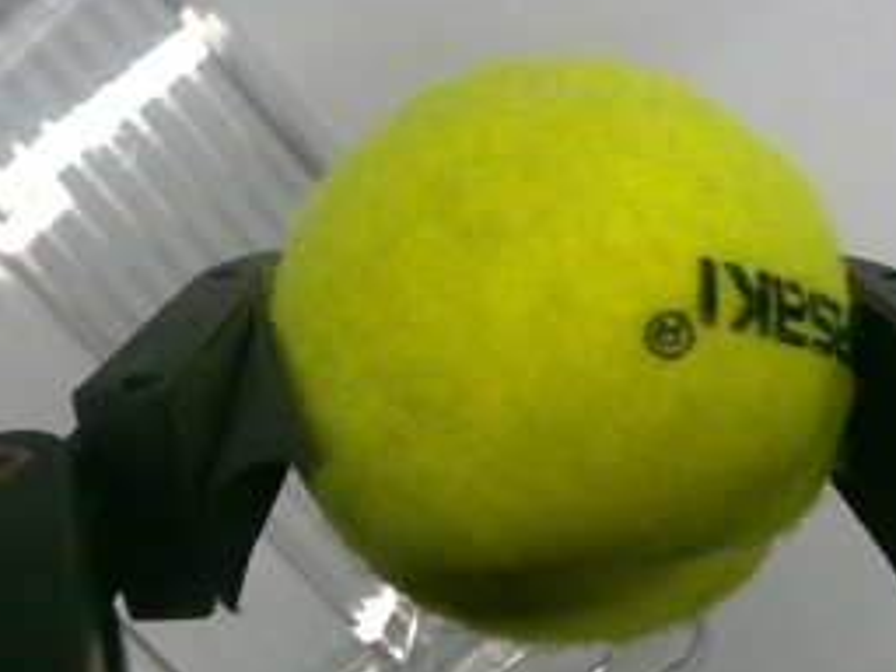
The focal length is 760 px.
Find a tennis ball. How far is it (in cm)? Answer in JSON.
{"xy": [558, 292], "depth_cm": 7.4}
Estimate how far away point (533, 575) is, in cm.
8.0
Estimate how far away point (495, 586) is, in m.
0.08
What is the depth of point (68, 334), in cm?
21.8
